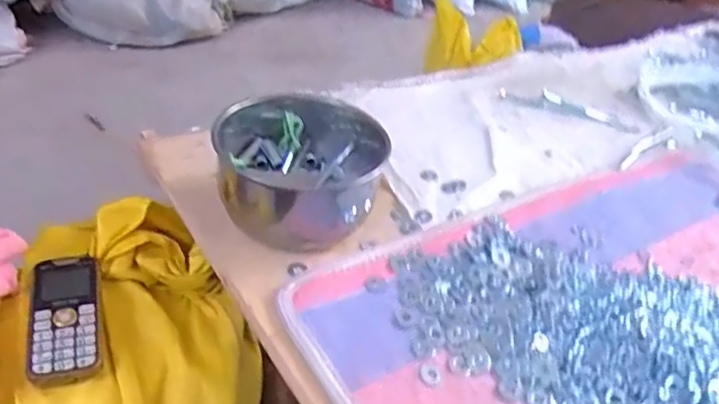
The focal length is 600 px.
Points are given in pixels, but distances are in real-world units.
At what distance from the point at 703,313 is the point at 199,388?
0.456 m

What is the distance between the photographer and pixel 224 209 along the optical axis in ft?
1.902

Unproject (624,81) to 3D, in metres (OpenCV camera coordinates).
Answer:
(0.431, -0.197, 0.998)

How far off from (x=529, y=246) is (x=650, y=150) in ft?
1.069

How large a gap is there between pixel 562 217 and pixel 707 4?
4.381 feet

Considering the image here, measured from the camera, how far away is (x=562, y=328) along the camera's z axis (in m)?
0.519

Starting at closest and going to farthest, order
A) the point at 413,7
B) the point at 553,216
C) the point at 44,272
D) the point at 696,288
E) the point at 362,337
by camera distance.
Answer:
the point at 362,337
the point at 44,272
the point at 696,288
the point at 553,216
the point at 413,7

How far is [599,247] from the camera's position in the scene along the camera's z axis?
2.114 ft

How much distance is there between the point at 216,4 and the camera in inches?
82.02

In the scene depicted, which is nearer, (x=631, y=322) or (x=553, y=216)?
(x=631, y=322)

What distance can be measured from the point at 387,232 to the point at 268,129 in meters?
0.169

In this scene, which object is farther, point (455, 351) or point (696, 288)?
point (696, 288)

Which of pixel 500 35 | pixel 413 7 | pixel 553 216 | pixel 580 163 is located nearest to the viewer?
pixel 553 216

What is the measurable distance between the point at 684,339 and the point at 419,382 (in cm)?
22.1

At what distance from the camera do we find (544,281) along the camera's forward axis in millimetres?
570

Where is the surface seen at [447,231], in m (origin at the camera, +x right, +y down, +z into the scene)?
(0.088, 0.030, 0.614)

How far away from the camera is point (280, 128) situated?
65.0 cm

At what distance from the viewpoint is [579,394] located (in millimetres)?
476

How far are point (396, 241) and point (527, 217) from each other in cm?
16.1

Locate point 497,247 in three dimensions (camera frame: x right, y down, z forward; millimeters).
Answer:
(136, 45, 601)

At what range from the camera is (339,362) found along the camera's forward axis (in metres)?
0.462

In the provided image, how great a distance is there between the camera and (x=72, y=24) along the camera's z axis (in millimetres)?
1589

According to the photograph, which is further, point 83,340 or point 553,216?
point 553,216
